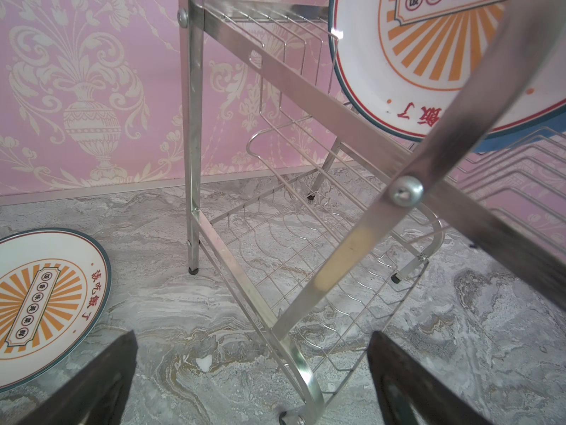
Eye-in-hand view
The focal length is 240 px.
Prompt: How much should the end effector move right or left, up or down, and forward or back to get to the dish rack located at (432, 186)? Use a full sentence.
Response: For the jaws to reach the dish rack, they need to travel 6.0 centimetres right, 5.8 centimetres up and 1.1 centimetres forward.

